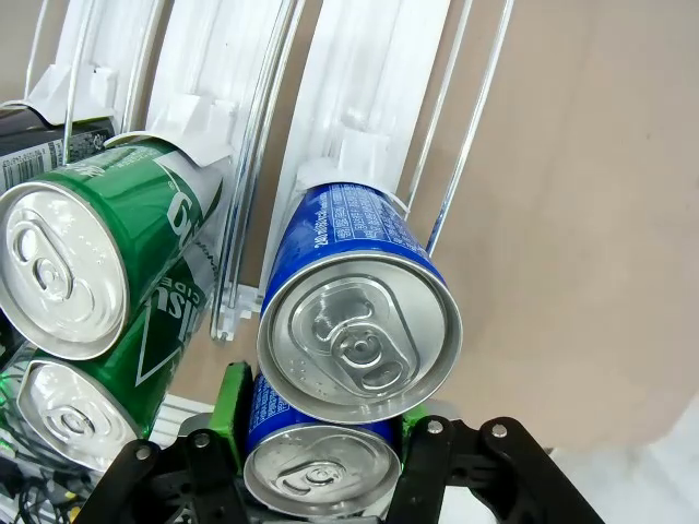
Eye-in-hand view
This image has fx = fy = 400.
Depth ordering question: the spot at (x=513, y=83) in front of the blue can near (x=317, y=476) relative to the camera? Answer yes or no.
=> no
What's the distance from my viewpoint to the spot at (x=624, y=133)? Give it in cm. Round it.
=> 22 centimetres
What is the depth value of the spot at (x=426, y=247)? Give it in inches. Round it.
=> 9 inches
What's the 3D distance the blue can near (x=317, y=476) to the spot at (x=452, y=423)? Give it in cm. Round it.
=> 4 centimetres
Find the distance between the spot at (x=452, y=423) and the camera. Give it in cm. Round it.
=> 10 centimetres
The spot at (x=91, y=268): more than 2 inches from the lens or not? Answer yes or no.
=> yes
